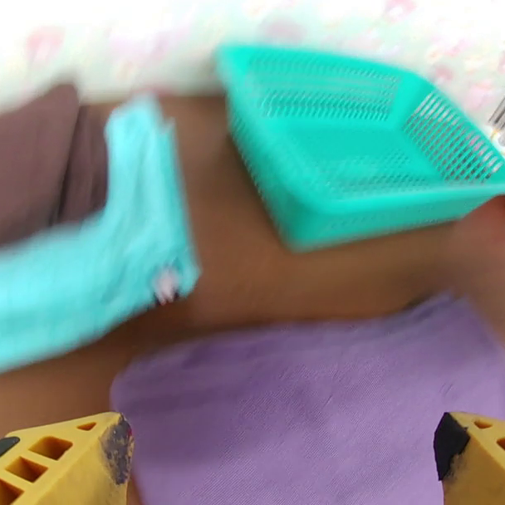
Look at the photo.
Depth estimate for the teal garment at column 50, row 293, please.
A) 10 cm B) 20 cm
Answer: B)
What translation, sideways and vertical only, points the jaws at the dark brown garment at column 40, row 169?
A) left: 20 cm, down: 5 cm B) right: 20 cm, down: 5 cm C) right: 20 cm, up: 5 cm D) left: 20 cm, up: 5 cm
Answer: D)
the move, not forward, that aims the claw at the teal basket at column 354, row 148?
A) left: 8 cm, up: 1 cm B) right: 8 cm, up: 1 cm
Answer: B)
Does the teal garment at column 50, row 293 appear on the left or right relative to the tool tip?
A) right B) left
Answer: B)
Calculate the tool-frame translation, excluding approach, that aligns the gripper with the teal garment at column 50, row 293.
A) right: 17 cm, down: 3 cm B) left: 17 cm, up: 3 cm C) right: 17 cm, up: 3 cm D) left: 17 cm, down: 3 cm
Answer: D)
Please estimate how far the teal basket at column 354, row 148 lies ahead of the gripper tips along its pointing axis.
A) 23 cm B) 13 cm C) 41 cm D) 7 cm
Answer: C)
